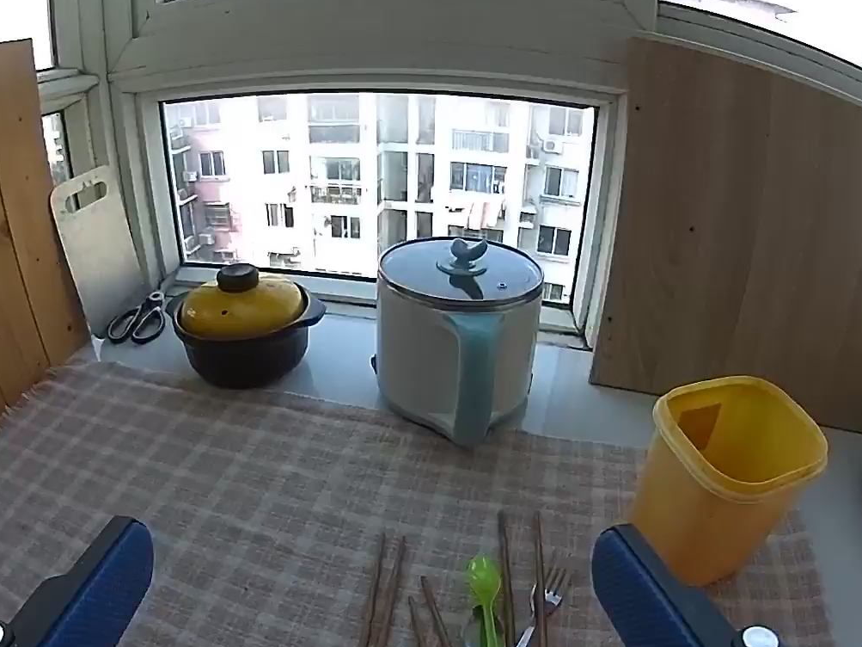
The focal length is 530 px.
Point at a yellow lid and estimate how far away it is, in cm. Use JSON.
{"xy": [239, 305], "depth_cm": 57.4}
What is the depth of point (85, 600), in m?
0.077
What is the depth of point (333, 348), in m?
0.682
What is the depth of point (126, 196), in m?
0.740
